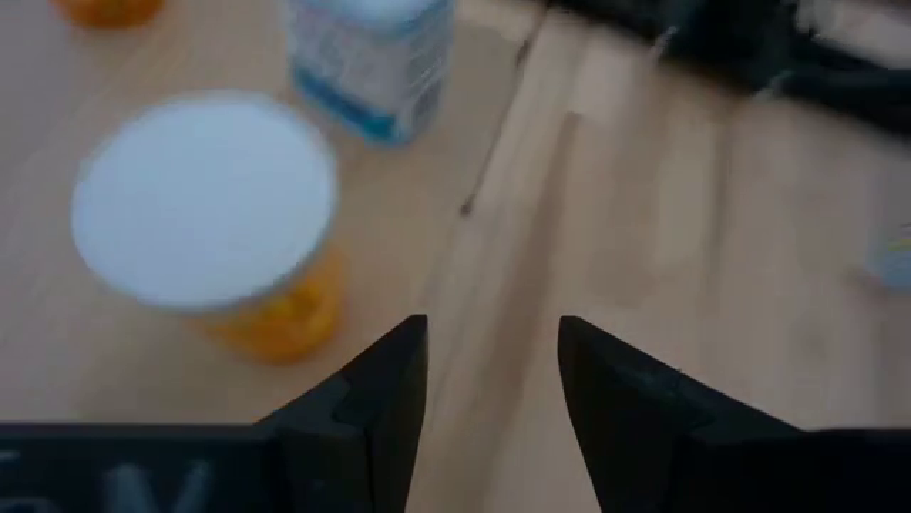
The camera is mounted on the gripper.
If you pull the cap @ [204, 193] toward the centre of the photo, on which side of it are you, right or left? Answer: right
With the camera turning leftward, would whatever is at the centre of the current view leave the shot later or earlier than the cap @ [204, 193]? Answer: earlier
